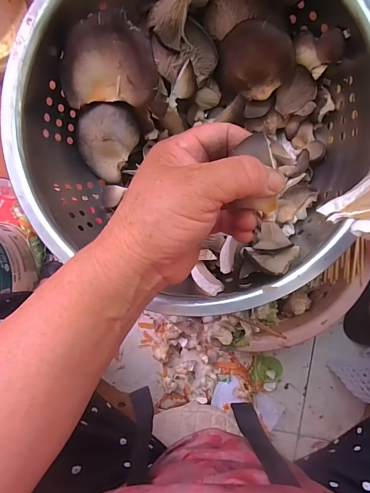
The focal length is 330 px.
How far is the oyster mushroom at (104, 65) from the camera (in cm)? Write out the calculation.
Endpoints: (110, 10), (110, 101)
Real span ≈ 8.8 cm
Apparent span = 101 − 10 = 91 px
Depth = focal length × real span / apparent span = 330 × 8.8 / 91 = 31.9 cm
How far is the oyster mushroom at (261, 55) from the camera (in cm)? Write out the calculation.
Endpoints: (256, 19), (256, 100)
Real span ≈ 8.6 cm
Apparent span = 100 − 19 = 81 px
Depth = focal length × real span / apparent span = 330 × 8.6 / 81 = 35.0 cm
